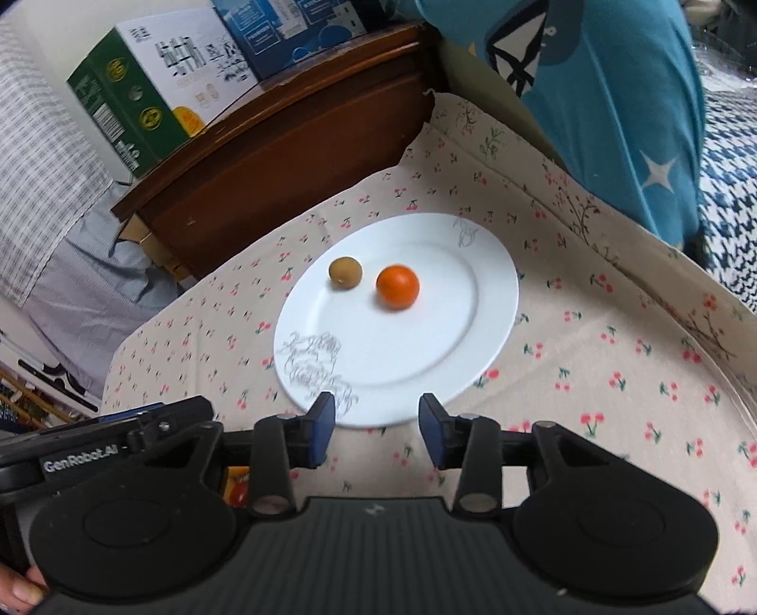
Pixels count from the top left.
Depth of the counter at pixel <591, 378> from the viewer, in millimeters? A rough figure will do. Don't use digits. one hundred eighty-two millimetres
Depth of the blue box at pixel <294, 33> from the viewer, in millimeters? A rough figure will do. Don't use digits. four hundred forty-two millimetres
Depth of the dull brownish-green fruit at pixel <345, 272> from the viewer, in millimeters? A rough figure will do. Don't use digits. three hundred four millimetres
